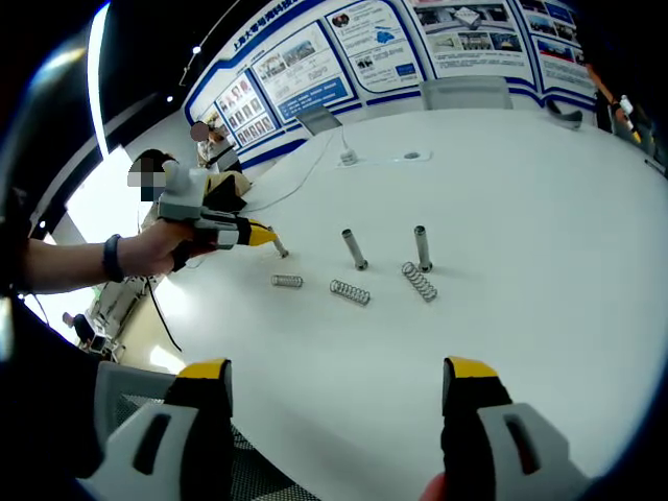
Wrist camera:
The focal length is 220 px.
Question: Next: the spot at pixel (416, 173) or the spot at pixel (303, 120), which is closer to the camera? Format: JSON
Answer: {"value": "spot at pixel (416, 173)"}

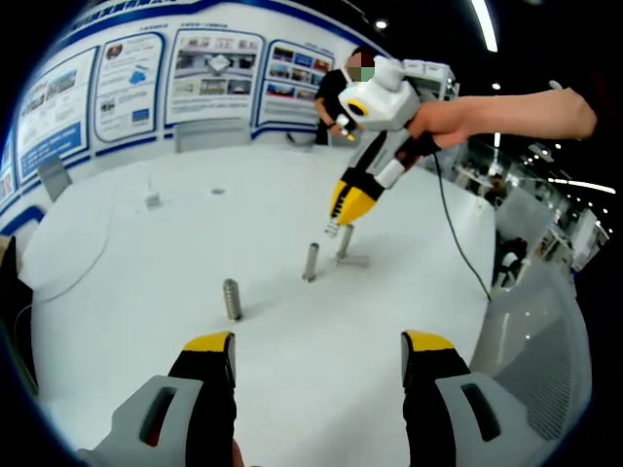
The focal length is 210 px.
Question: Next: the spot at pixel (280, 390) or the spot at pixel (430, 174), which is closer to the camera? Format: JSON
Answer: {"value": "spot at pixel (280, 390)"}

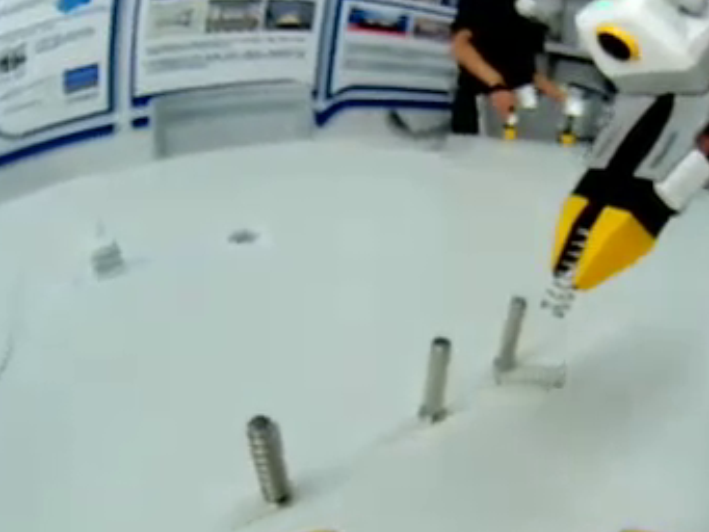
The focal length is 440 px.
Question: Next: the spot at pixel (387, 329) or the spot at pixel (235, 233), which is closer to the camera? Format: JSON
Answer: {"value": "spot at pixel (387, 329)"}

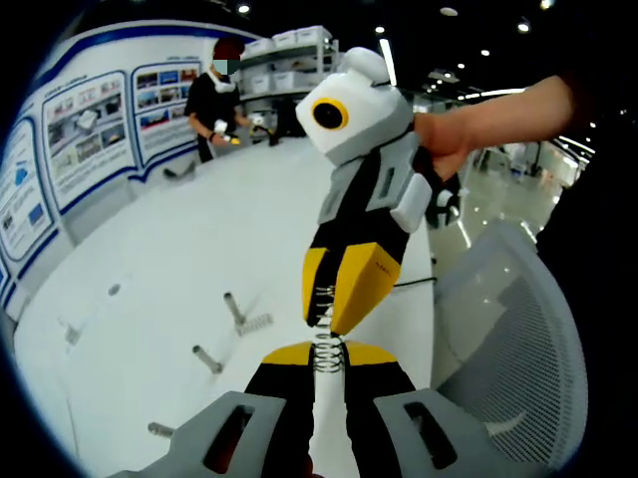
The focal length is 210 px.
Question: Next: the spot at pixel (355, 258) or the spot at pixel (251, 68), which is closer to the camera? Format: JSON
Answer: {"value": "spot at pixel (355, 258)"}

